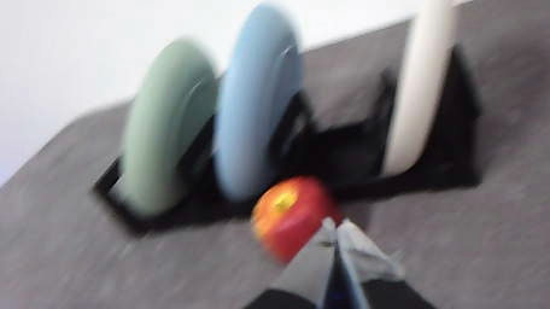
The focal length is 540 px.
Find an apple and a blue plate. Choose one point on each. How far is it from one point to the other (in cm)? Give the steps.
Apple: at (292, 210), depth ~ 43.1 cm
Blue plate: at (262, 80), depth ~ 45.2 cm
Gap across the image ~ 10.9 cm
Depth gap = 45.2 - 43.1 = 2.1 cm
Distance = sqrt(gap across the image**2 + depth gap**2) = sqrt(10.9**2 + 2.1**2) = 11.1 cm
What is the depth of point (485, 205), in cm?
43.3
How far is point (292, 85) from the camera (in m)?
0.538
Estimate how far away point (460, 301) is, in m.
0.373
